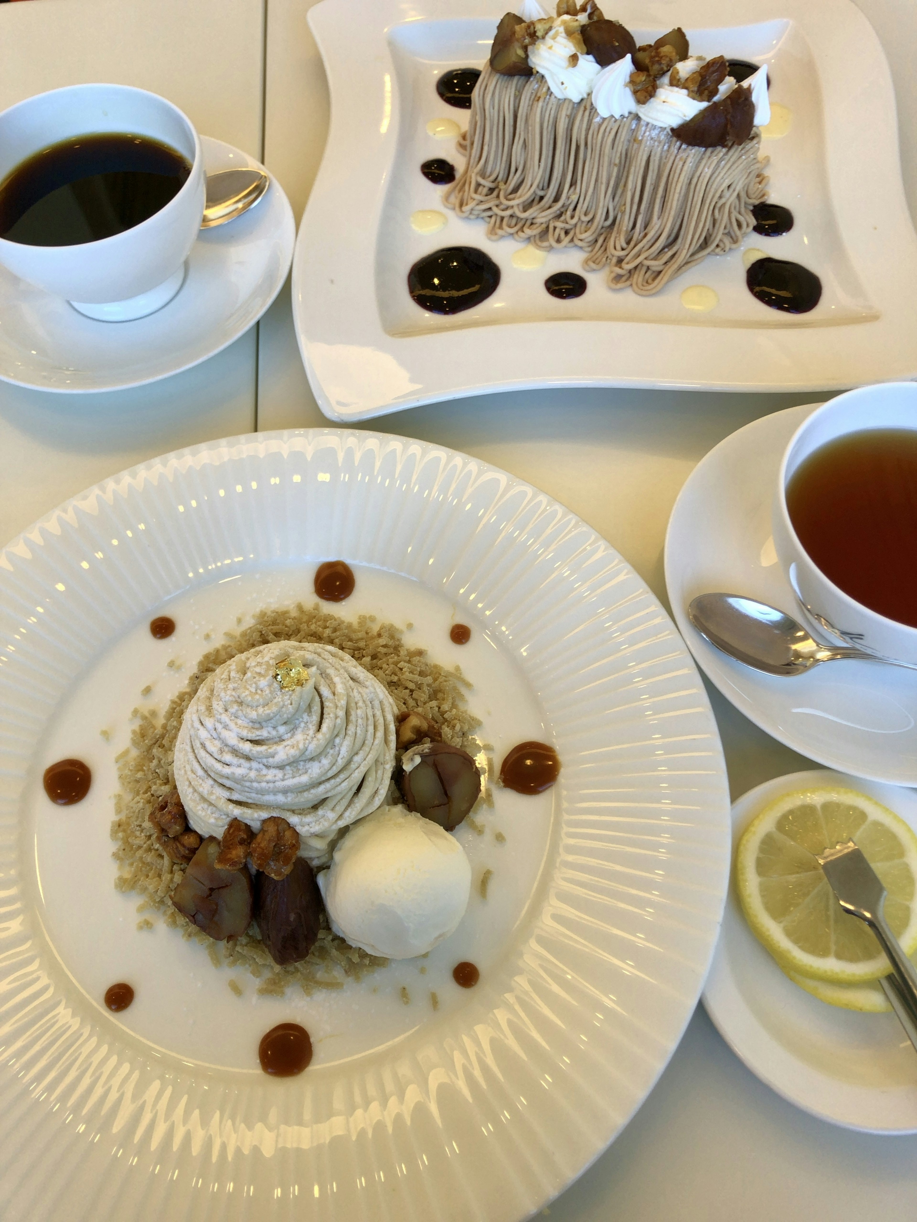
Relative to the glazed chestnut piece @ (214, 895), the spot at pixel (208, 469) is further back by 65mm.
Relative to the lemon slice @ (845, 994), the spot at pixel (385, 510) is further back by 78mm.
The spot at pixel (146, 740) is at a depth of 317mm.
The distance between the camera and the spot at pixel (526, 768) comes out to 308mm.
